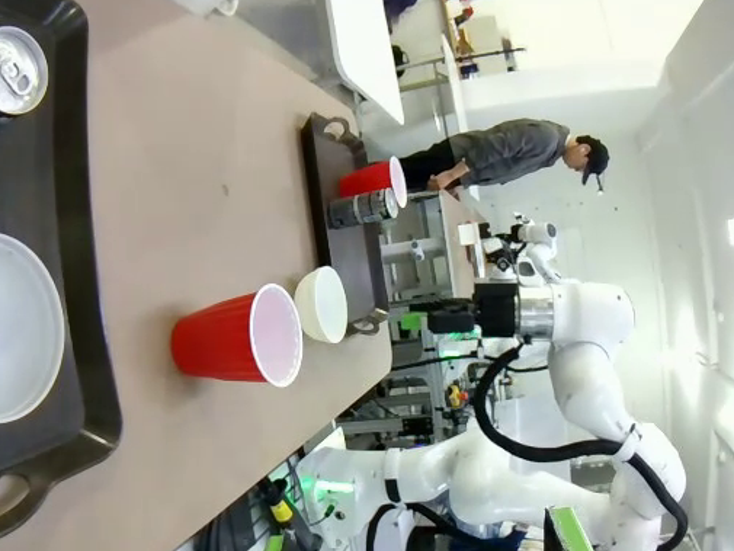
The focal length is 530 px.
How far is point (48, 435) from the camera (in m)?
0.351
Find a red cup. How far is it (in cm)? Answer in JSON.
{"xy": [244, 338], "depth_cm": 44.9}
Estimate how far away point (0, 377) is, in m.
0.294
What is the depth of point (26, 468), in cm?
31.6
